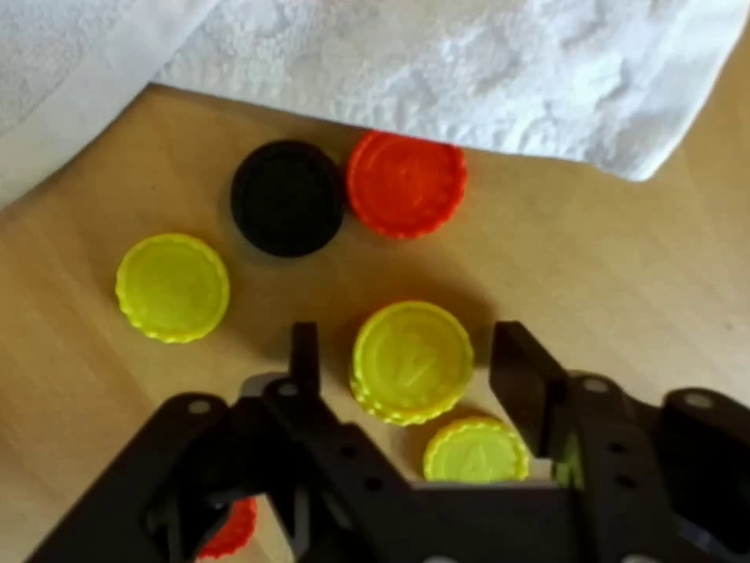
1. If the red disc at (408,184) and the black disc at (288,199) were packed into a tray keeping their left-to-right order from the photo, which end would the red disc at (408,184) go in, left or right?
right
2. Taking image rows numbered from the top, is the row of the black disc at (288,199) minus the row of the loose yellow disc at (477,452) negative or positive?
negative
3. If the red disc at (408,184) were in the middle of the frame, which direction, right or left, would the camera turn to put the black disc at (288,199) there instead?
left
